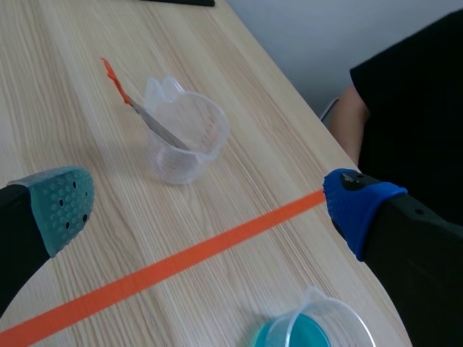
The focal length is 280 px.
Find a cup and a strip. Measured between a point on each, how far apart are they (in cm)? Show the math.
Cup: pixel (192, 117), depth ≈ 36.2 cm
Strip: pixel (27, 332), depth ≈ 23.8 cm
Gap in the image plane ≈ 24.0 cm
Depth gap = 36.2 - 23.8 = 12.4 cm
Straight-line distance = √(gap in the image plane² + depth gap²) = √(24.0² + 12.4²) = 27.0 cm
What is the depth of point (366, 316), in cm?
35.9
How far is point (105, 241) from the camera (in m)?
0.299
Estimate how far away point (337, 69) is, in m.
0.840
